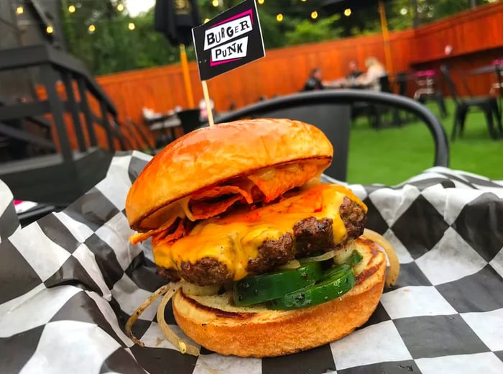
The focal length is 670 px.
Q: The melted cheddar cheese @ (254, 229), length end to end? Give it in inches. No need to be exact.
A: 4 inches.
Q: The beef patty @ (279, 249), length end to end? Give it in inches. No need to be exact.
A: 4 inches.
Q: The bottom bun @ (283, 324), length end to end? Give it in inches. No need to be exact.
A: 4 inches.
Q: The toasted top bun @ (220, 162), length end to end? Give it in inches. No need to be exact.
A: 4 inches.
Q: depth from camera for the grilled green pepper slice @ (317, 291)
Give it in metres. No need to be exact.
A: 0.32 metres.
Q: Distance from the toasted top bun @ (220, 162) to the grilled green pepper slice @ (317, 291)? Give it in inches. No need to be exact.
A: 3 inches.
